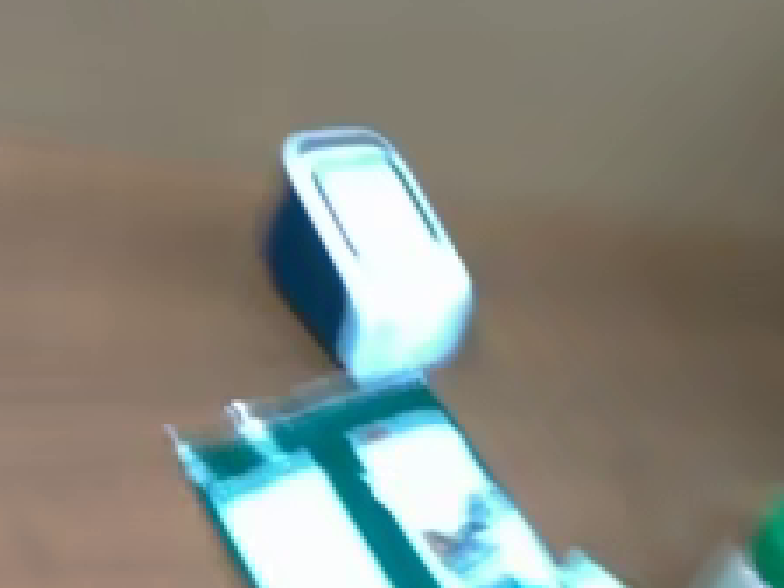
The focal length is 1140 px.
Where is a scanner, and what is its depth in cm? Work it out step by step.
Pixel: (369, 246)
Edges: (283, 296), (436, 212)
Apparent span = √((436 - 283)² + (296 - 212)²) = 175 px
Real span ≈ 10.2 cm
Distance from the camera = focal length · real span / apparent span = 1140 · 10.2 / 175 = 66.4 cm
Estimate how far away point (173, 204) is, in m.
0.701
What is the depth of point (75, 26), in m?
0.688
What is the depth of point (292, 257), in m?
0.654
